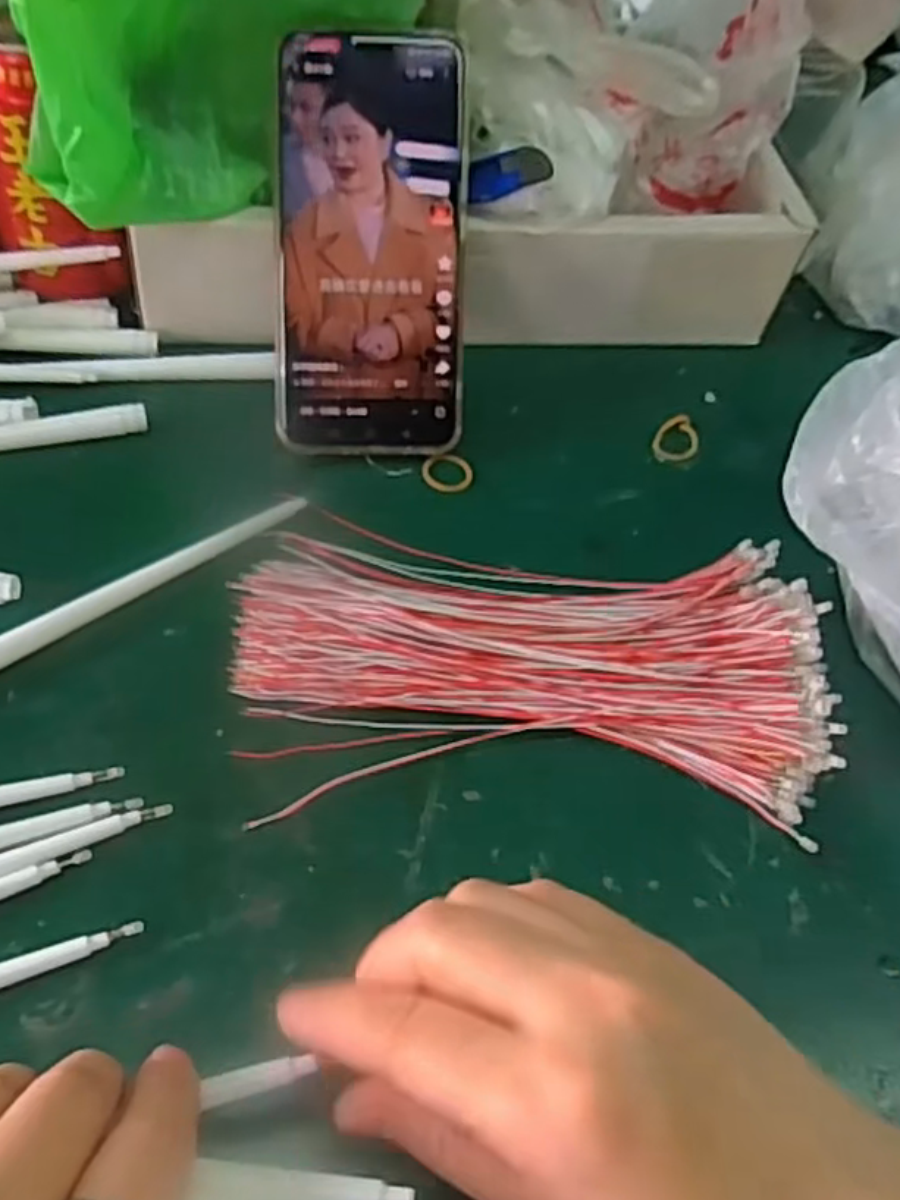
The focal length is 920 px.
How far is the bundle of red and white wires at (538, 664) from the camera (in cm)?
32.4
